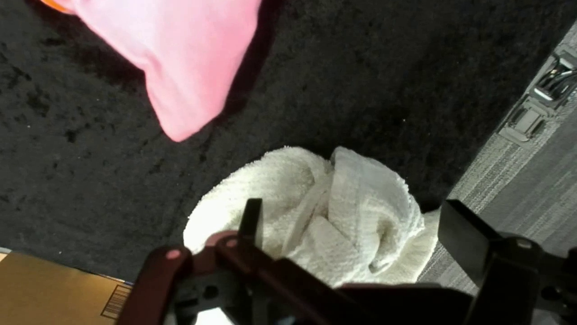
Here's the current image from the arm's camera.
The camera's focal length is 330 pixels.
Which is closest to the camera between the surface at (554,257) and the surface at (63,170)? The surface at (554,257)
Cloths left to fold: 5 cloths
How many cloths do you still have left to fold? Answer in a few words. 5 cloths
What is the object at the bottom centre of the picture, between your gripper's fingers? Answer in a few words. A crumpled white cloth
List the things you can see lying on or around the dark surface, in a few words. White cloth, pink fabric, brown cardboard, grey strip with metal fitting
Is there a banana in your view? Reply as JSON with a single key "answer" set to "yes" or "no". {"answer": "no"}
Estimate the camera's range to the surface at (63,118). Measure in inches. 7.9 inches
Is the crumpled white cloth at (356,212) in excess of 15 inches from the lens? No
